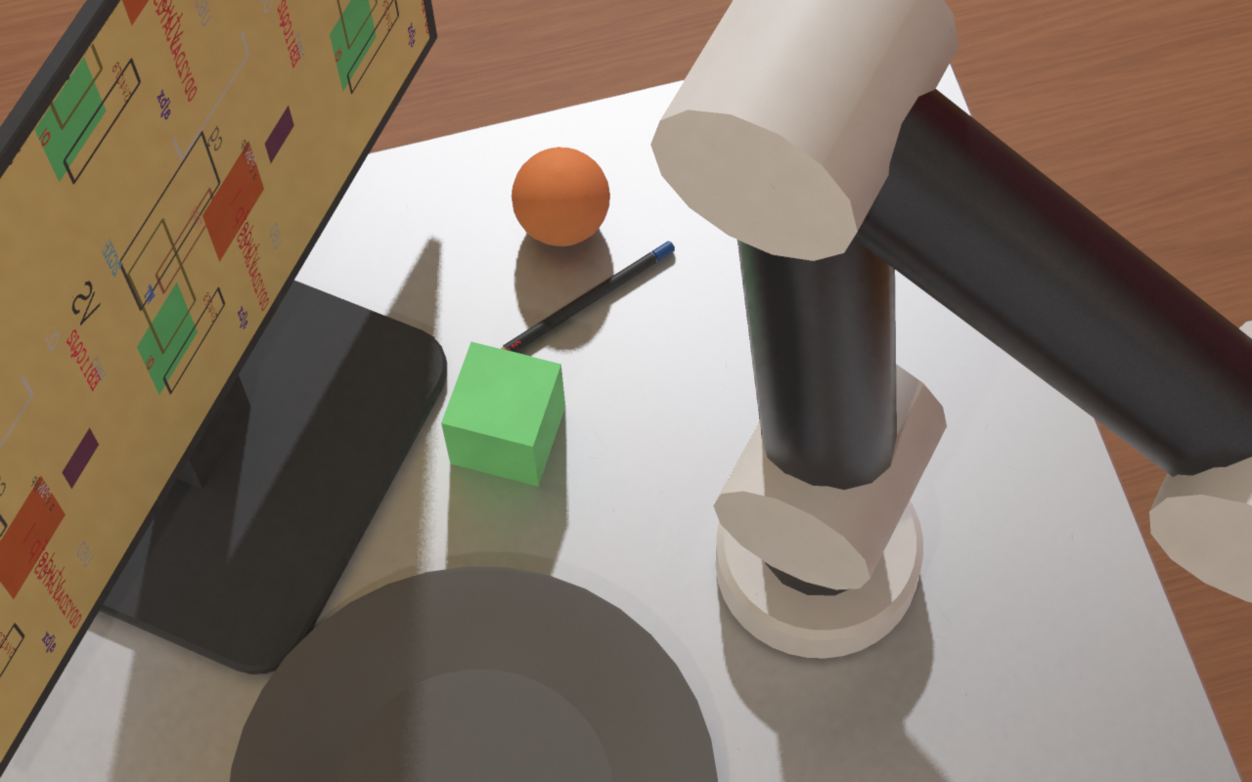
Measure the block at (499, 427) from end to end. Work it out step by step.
Real size ≈ 6.9 cm
Edge pixels: (488, 472), (519, 353)
Apparent size = √((519 - 488)² + (472 - 353)²) = 123 px
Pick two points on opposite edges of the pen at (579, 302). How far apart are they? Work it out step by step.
Real size ≈ 11.5 cm
Edge pixels: (507, 349), (672, 244)
Apparent size = √((672 - 507)² + (349 - 244)²) = 196 px
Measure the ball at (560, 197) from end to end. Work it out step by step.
Real size ≈ 5.6 cm
Edge pixels: (560, 147), (560, 245)
Apparent size = 245 - 147 = 98 px
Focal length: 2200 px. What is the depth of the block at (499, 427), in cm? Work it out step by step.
Depth = focal length × real size / apparent size = 2200 × 6.9 / 123 = 123.4 cm
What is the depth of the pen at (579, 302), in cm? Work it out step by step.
Depth = focal length × real size / apparent size = 2200 × 11.5 / 196 = 129.1 cm
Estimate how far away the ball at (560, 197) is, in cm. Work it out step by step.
Depth = focal length × real size / apparent size = 2200 × 5.6 / 98 = 125.7 cm
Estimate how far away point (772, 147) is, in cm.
76.7
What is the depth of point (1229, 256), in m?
2.131
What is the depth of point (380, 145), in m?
2.210
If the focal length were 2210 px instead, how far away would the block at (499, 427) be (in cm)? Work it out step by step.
Depth = focal length × real size / apparent size = 2210 × 6.9 / 123 = 124.0 cm
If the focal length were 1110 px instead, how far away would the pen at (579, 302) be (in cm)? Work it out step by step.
Depth = focal length × real size / apparent size = 1110 × 11.5 / 196 = 65.1 cm
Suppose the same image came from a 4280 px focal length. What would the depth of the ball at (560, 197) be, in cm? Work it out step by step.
Depth = focal length × real size / apparent size = 4280 × 5.6 / 98 = 244.6 cm
